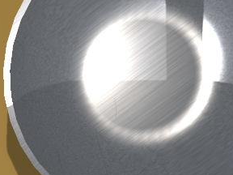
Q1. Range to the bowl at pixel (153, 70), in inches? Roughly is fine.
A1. Estimated at 9 inches.

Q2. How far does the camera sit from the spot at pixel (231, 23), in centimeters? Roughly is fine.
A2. Estimated at 23 centimeters.

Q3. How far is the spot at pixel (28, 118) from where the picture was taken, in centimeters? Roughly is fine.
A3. Depth: 20 centimeters.

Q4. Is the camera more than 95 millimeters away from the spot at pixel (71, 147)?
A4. Yes.

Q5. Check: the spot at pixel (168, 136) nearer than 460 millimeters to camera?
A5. Yes.

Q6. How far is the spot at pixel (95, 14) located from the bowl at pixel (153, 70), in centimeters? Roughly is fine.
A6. It comes to 4 centimeters.

